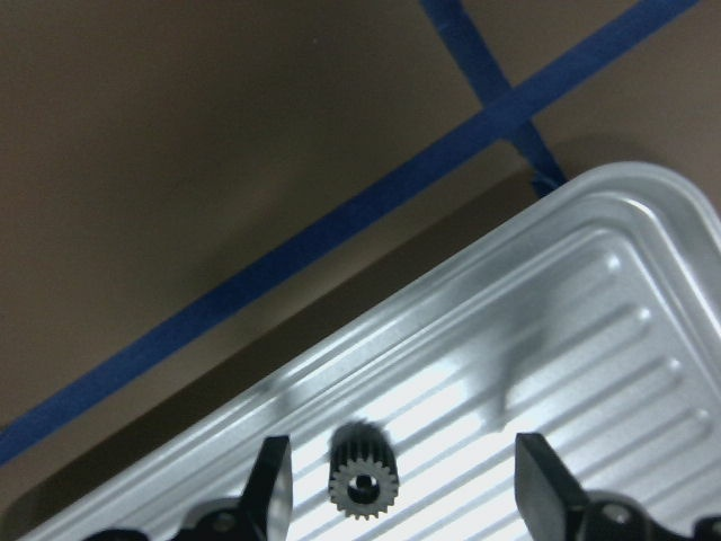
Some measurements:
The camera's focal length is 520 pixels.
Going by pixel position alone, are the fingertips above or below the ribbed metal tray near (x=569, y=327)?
below
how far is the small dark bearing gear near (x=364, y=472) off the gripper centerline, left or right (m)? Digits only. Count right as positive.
-0.011
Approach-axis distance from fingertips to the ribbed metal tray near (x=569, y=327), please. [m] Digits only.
0.007
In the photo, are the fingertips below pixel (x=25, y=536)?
no
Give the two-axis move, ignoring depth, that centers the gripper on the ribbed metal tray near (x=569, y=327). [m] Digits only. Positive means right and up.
0.052, 0.040
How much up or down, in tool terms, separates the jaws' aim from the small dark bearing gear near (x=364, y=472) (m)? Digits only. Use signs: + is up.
-0.002
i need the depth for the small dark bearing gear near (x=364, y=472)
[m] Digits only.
0.156
